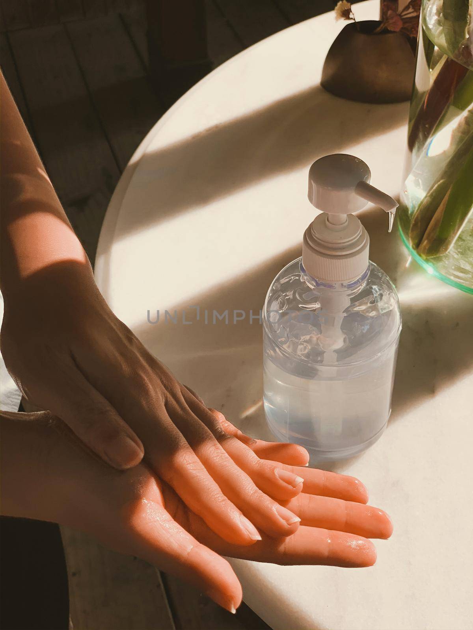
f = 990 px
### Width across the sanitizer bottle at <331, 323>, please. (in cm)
7.6 cm.

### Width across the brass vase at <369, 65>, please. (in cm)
6.8 cm.

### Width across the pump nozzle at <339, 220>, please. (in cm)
3.7 cm.

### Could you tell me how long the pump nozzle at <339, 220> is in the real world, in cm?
6.2 cm.

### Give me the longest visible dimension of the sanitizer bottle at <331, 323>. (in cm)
16.9 cm.

